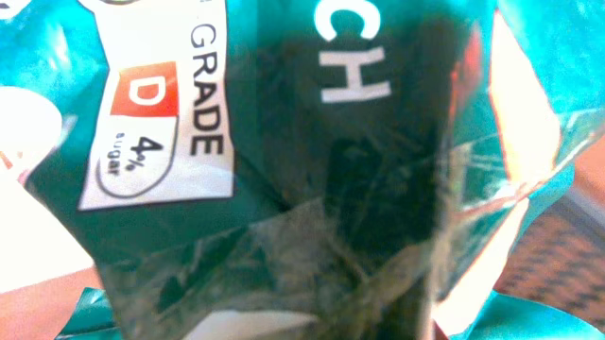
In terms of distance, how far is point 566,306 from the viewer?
1.339 feet

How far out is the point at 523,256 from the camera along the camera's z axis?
446 millimetres
